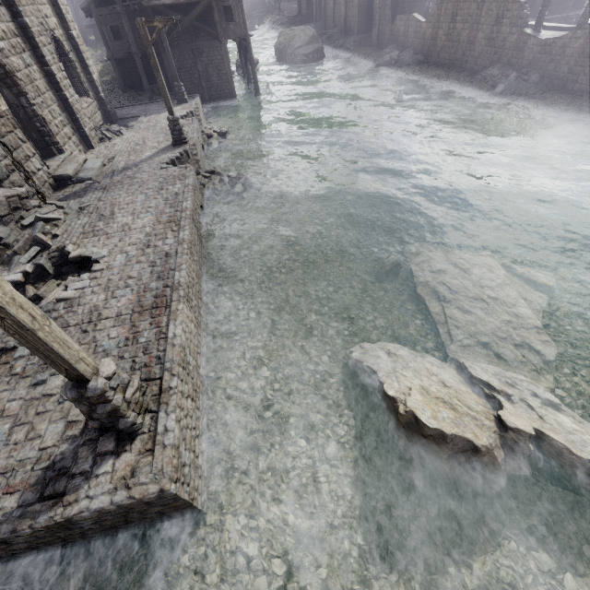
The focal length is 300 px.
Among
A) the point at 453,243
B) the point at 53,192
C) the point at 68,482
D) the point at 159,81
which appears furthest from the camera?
the point at 159,81

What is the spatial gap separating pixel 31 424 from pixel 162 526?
2.96m

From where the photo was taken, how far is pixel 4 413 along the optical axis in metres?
5.44

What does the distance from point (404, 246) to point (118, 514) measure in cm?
1077

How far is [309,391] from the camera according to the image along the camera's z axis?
283 inches

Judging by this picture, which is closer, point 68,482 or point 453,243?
point 68,482

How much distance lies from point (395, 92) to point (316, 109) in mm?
7447

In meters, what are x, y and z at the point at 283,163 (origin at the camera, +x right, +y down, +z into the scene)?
(-0.68, -7.77, 17.44)

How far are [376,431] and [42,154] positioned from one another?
1767 cm

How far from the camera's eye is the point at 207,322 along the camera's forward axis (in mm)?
8758

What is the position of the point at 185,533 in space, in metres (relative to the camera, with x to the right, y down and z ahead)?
(-1.95, 4.25, 5.27)

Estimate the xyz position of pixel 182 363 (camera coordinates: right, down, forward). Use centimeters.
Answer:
(-224, 137, 590)

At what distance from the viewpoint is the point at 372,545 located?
5.10 m

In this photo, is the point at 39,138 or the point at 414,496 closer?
the point at 414,496

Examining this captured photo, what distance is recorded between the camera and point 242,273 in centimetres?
1037

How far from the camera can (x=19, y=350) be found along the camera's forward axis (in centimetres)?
645

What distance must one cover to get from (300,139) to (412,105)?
10796mm

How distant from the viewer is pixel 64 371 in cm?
407

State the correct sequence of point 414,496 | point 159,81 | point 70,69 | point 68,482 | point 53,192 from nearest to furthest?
1. point 68,482
2. point 414,496
3. point 53,192
4. point 159,81
5. point 70,69

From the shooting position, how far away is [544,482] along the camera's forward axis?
5695 mm

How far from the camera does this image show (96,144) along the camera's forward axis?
16.5m

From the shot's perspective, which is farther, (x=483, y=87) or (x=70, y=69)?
(x=483, y=87)

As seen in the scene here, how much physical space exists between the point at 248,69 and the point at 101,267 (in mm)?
31755
